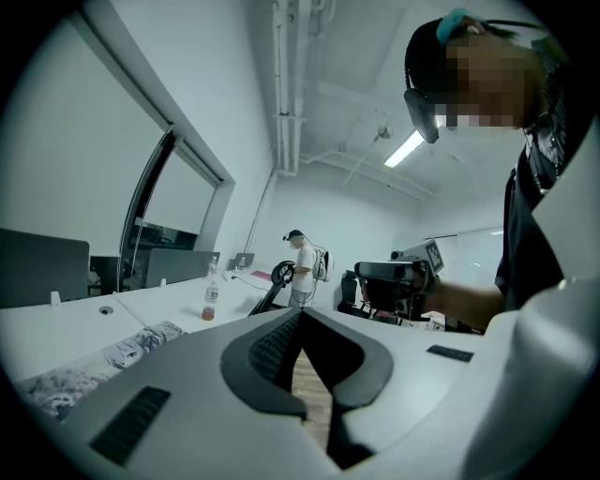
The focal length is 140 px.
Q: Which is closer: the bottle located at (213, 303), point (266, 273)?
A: the bottle located at (213, 303)
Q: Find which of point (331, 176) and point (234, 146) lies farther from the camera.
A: point (331, 176)
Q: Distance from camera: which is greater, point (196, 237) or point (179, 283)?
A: point (196, 237)
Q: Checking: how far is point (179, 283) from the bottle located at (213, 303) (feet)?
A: ~1.6 feet
